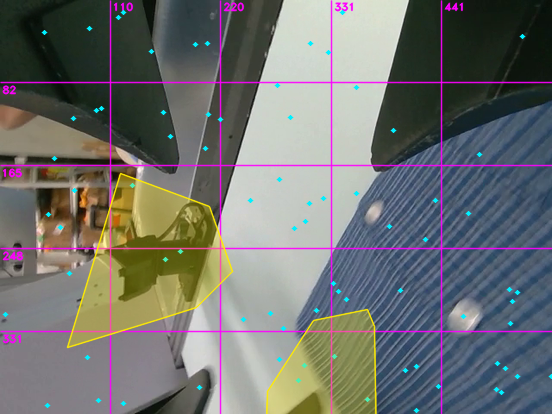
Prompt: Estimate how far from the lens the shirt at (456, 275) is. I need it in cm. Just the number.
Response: 19.3

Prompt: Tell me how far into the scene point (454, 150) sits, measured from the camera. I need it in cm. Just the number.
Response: 19.2

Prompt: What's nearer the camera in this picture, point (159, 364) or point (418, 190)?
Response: point (418, 190)

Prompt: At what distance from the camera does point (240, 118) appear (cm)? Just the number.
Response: 45.7

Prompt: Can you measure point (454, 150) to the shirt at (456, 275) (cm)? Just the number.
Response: 7.2

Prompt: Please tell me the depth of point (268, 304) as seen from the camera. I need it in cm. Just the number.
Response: 40.6

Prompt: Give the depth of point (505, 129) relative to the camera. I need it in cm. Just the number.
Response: 16.8

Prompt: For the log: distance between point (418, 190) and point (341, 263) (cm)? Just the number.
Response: 9.9

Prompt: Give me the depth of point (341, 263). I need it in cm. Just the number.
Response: 28.6

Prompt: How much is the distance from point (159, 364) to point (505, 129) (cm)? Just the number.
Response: 80.3

